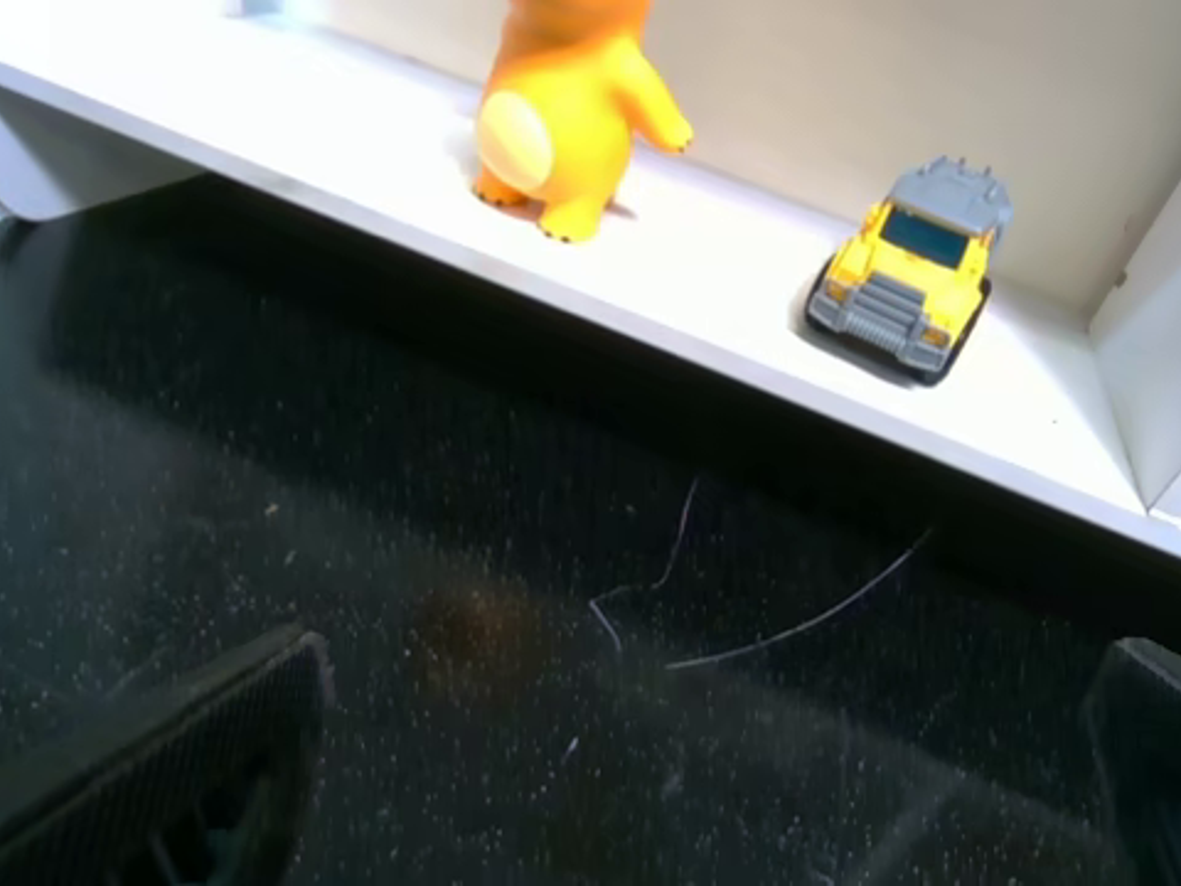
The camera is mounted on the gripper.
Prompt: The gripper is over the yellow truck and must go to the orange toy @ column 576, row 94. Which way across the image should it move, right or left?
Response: left

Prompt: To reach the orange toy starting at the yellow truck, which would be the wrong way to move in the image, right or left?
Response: right

